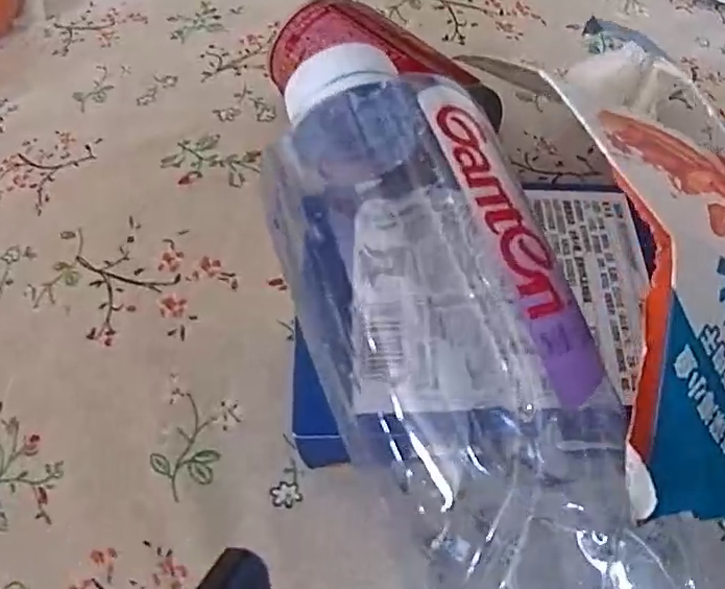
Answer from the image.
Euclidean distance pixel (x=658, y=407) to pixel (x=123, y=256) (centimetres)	19
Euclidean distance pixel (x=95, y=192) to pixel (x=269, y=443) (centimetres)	14
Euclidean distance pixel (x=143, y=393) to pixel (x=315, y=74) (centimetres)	11
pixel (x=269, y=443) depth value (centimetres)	19
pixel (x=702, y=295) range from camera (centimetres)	11
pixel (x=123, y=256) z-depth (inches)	9
